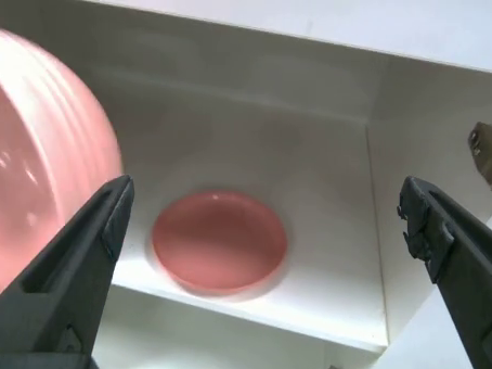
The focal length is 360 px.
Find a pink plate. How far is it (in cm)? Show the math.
Position in the image: (220, 241)
Edges: (151, 237), (286, 250)
Apparent size = sqrt((286 - 151)^2 + (250 - 237)^2) = 136 px
Real size: about 16.2 cm
Depth = focal length * real size / apparent size = 360 * 16.2 / 136 = 42.9 cm
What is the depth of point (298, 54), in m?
0.677
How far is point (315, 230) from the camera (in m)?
0.481
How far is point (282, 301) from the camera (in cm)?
39.9
